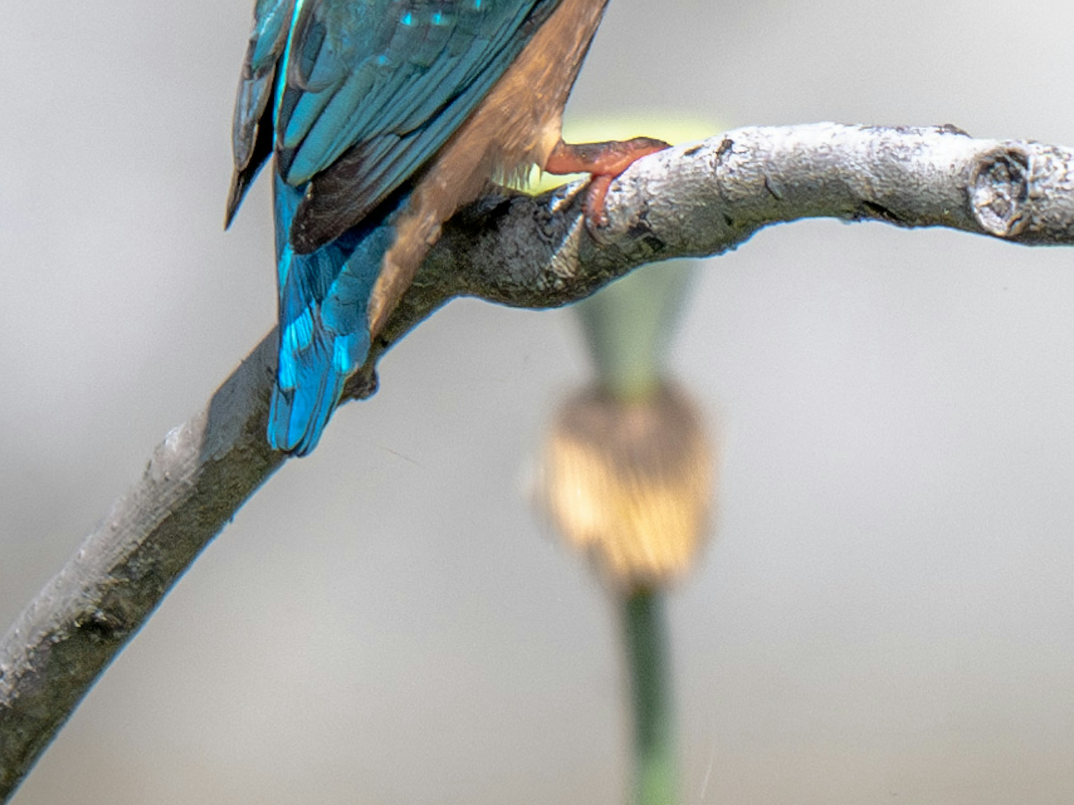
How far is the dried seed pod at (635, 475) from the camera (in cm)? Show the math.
Edges: (662, 381), (660, 589)
Real size ≈ 2.6 cm
Size in the image = √((662 − 660)² + (589 − 381)²) = 208 px
Focal length ≈ 44790 px
Distance from the camera = focal length × real size ÷ size in the image = 44790 × 2.6 ÷ 208 = 559.9 cm
